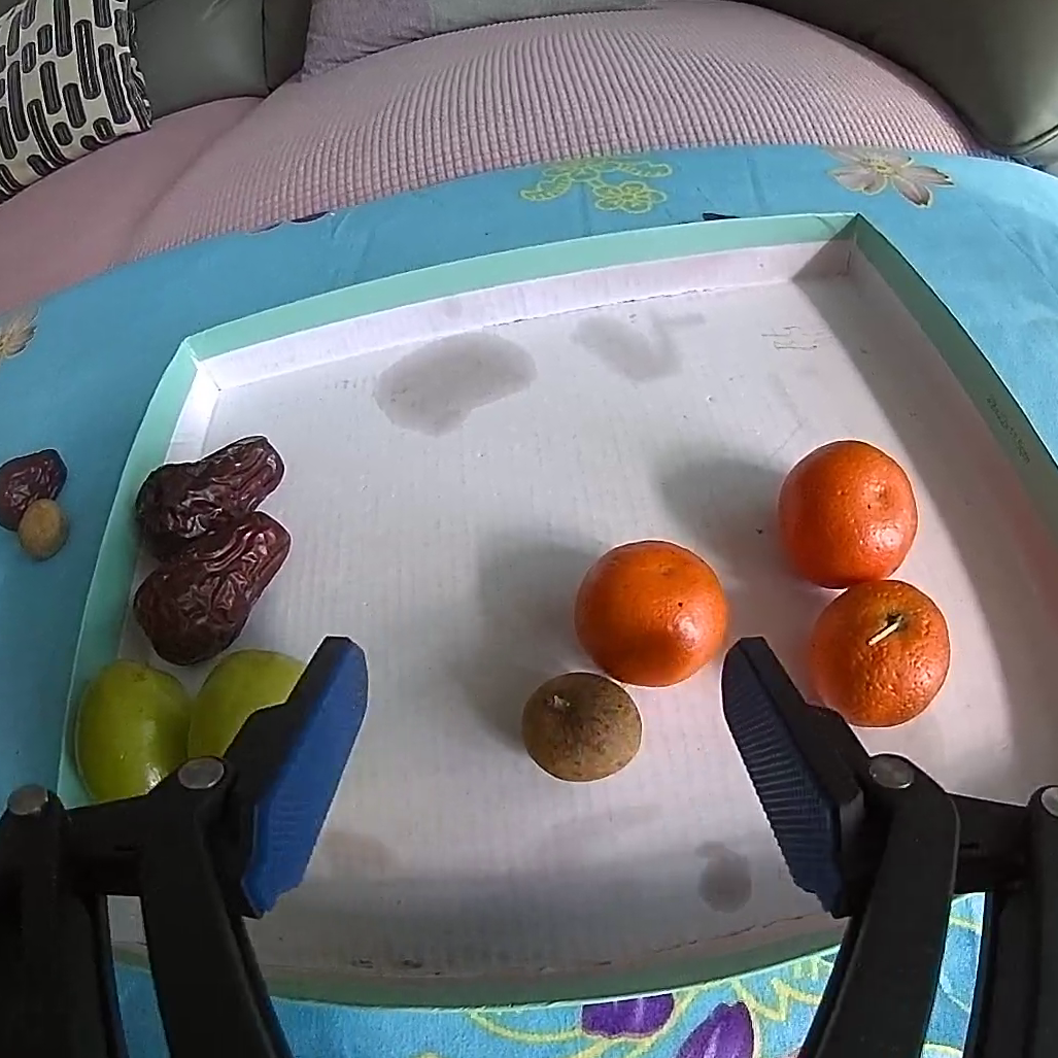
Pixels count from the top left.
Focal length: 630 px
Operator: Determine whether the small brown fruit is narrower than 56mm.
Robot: yes
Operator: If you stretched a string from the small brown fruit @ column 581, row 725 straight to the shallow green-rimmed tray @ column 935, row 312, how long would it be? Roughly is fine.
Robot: 180mm
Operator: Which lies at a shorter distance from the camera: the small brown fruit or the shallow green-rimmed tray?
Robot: the small brown fruit
